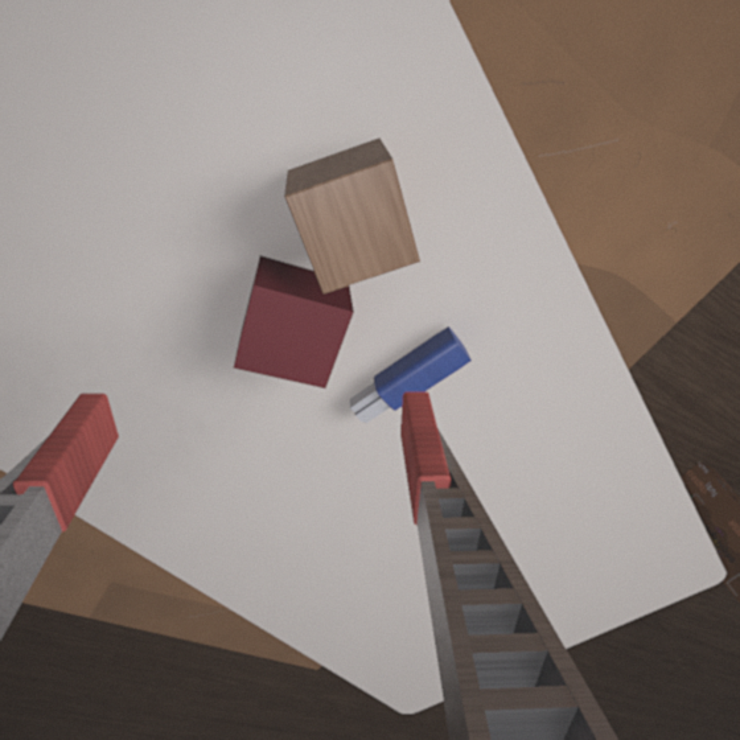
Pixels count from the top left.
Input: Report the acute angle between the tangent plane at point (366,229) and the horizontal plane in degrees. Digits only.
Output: 0
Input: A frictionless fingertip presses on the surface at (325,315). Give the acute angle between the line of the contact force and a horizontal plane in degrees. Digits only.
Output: 90
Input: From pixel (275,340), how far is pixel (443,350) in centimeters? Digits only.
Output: 6.9
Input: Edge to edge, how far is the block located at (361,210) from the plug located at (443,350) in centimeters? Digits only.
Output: 4.7
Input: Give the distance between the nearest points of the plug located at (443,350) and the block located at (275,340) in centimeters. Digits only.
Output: 2.4
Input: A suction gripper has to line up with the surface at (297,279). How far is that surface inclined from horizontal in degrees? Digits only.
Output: 90
